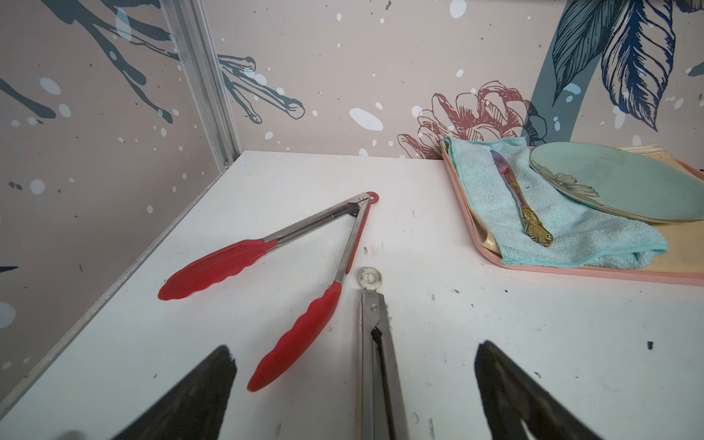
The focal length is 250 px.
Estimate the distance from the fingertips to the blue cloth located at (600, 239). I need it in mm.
282

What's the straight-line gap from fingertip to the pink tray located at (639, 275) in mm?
317

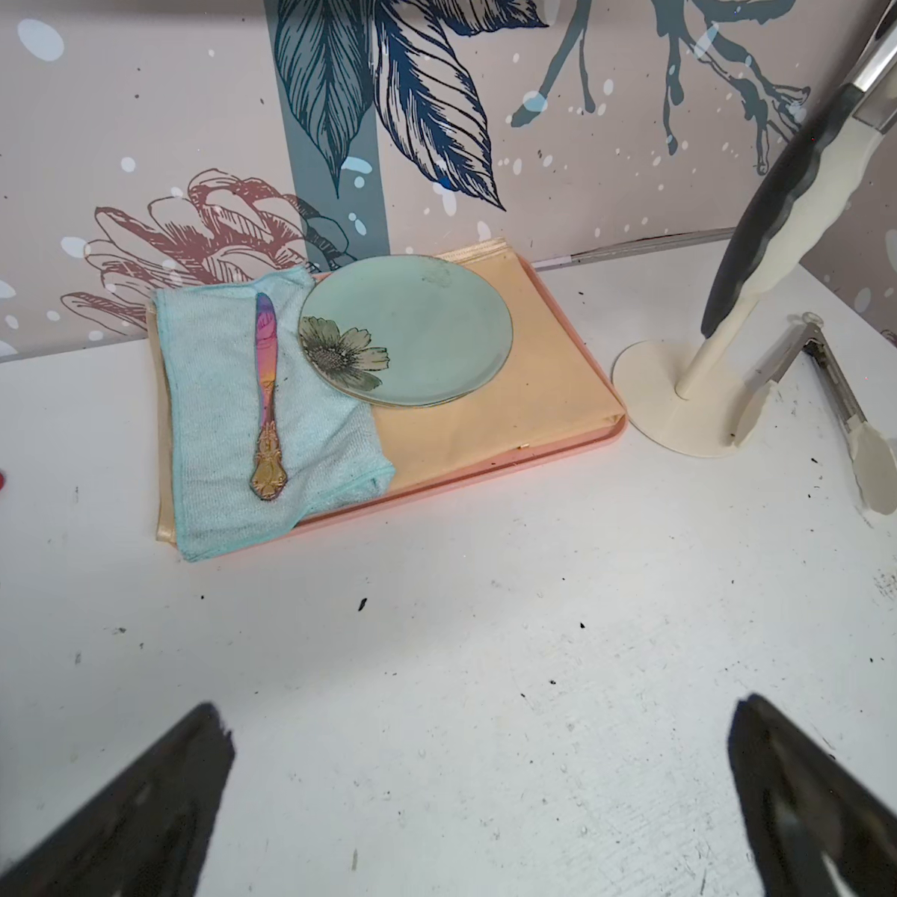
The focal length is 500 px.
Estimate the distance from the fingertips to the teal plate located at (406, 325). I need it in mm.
428

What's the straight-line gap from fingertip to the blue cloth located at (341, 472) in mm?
276

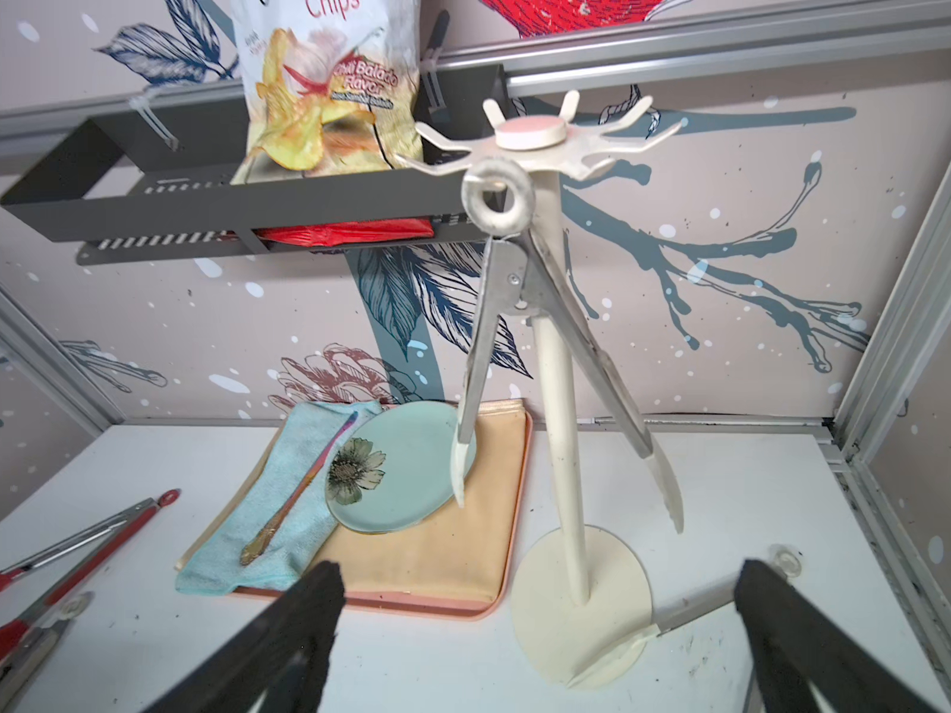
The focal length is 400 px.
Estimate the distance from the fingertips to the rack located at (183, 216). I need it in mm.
370

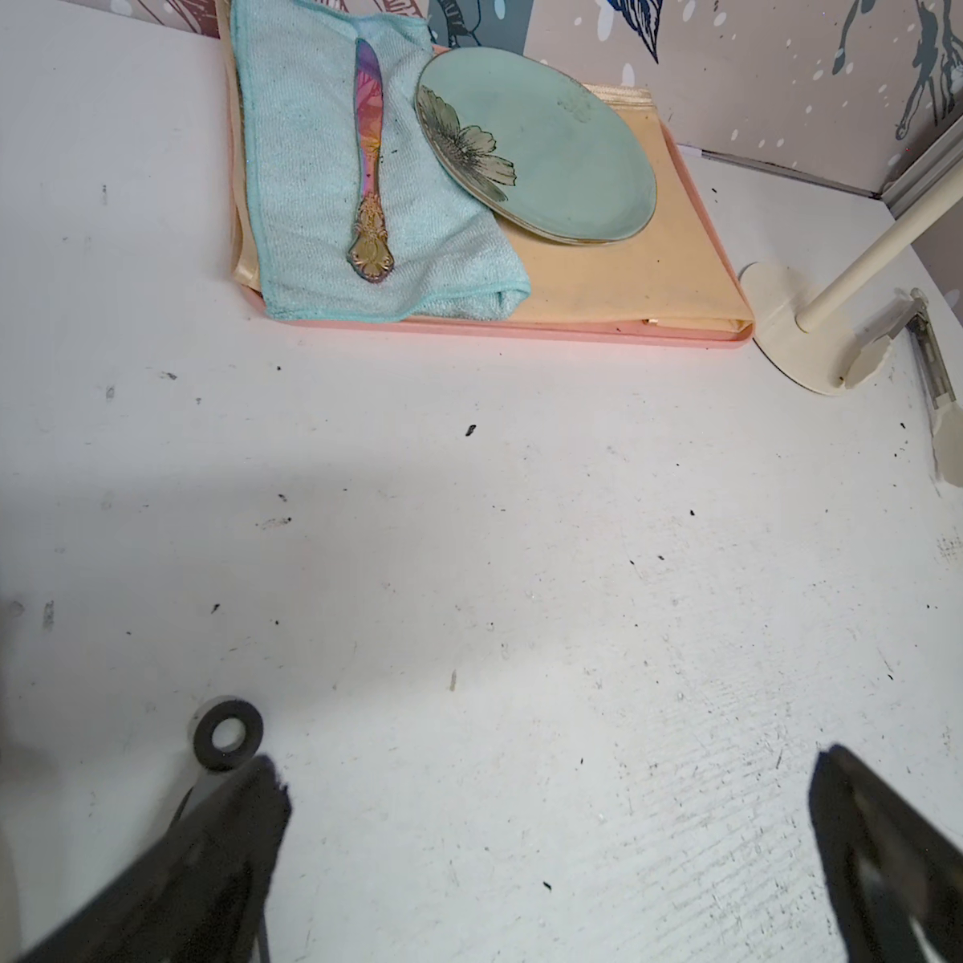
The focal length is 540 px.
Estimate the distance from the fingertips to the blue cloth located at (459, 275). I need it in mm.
267

